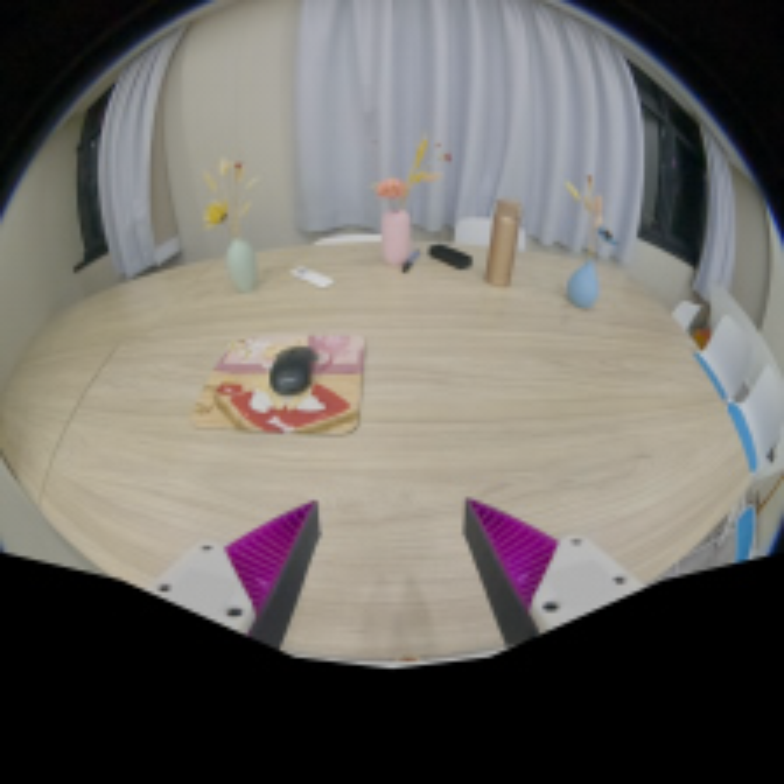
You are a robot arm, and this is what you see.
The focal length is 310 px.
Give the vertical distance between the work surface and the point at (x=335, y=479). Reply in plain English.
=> It's 0.0 centimetres up.
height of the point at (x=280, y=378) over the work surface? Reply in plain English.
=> Its height is 3.1 centimetres.
